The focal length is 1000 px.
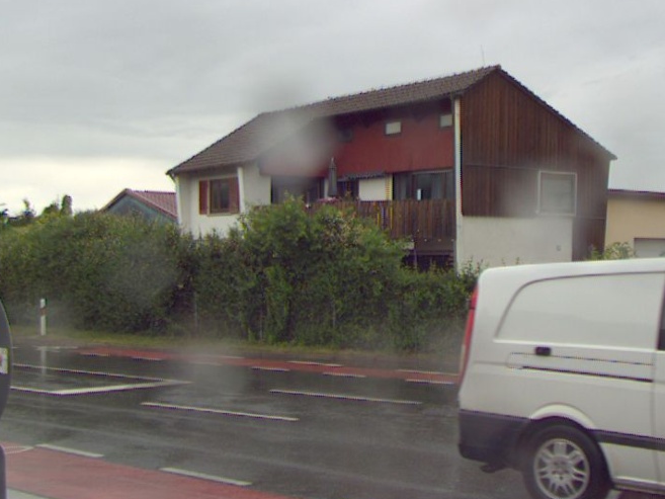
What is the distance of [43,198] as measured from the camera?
123ft

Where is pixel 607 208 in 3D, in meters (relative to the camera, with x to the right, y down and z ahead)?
(10.22, -1.44, 37.41)

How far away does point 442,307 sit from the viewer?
8.06 metres

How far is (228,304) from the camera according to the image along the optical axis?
2724 centimetres

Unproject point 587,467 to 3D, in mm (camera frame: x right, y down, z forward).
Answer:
(1840, 1508, 7140)

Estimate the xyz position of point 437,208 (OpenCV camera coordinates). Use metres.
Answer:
(3.42, -1.28, 32.78)

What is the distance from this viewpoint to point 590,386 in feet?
23.3

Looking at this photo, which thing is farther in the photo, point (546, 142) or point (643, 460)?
point (546, 142)

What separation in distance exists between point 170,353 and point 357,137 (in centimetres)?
1289

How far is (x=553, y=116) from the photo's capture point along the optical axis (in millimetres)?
35050

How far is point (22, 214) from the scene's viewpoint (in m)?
38.8

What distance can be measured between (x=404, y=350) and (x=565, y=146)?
28590mm

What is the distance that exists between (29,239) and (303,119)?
11.6 metres

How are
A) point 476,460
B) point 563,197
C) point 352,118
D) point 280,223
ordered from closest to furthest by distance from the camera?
1. point 476,460
2. point 280,223
3. point 563,197
4. point 352,118

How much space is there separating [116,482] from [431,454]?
8.28 feet

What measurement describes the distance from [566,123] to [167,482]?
98.0ft

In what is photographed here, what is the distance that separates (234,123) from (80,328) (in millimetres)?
15786

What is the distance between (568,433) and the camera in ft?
23.7

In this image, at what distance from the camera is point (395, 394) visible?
8.21 meters

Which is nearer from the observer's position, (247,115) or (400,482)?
(400,482)

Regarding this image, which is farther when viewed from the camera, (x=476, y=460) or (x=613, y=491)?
(x=476, y=460)

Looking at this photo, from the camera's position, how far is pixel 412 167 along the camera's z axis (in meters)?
38.9

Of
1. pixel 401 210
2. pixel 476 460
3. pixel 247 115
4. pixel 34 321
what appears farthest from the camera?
pixel 247 115
